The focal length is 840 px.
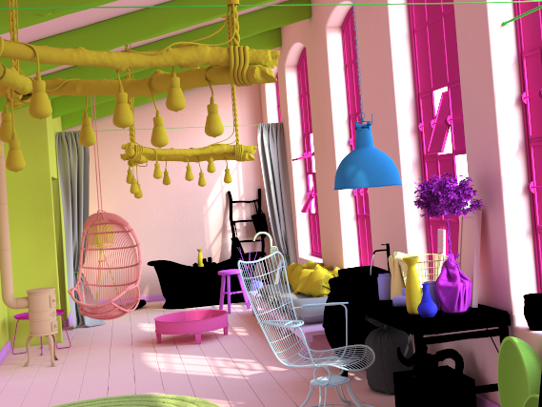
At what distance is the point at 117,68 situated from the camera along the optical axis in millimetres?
4101

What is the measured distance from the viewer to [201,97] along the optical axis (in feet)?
47.4

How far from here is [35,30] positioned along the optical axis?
24.6 ft

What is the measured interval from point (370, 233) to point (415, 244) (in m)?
1.87

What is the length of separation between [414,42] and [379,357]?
2817 mm

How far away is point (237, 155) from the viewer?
984 centimetres

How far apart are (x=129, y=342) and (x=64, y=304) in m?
2.15

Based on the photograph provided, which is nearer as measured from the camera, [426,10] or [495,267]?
[495,267]

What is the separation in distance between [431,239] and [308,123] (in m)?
4.85

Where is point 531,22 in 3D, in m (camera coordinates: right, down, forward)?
(1.70, -1.19, 5.43)

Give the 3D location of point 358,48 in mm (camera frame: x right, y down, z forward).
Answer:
(899, -1593, 8573)

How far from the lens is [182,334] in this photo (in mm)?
9913

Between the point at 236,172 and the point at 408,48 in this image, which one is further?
the point at 236,172

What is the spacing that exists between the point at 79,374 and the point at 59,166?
4240mm

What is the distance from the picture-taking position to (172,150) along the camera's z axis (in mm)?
9573

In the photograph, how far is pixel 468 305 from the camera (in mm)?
5719

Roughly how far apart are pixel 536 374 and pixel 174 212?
32.7 ft

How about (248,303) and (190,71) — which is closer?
(190,71)

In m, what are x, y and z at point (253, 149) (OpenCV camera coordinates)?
(-0.20, -0.64, 9.92)

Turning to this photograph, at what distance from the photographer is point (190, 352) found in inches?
374

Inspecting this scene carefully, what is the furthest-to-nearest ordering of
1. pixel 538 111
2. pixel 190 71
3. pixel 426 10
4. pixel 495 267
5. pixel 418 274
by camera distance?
pixel 426 10 > pixel 418 274 > pixel 495 267 > pixel 538 111 > pixel 190 71

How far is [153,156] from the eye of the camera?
10.6m

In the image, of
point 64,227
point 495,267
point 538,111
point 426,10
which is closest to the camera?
point 538,111
